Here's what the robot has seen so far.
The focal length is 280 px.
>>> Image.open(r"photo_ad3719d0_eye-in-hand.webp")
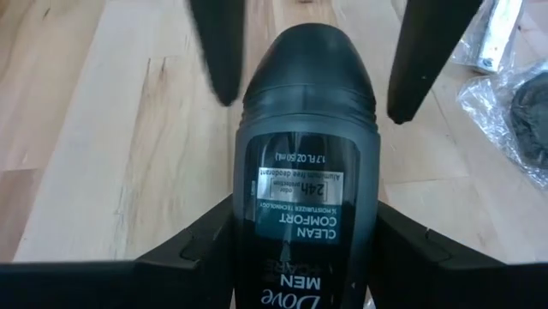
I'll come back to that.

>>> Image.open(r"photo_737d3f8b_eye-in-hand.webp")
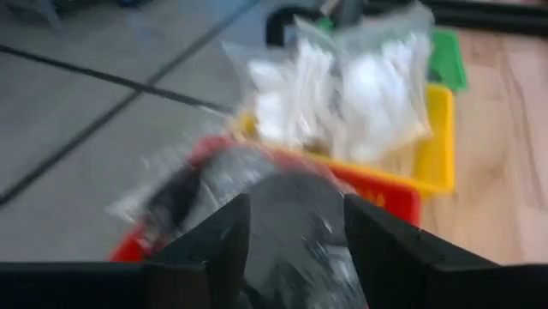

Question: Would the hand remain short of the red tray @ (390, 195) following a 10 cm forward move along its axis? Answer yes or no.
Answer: No.

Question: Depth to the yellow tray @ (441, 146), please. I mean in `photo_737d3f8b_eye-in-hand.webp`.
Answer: Approximately 19.8 cm.

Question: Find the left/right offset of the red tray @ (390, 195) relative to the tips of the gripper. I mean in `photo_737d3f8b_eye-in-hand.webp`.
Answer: Right: 6.2 cm.

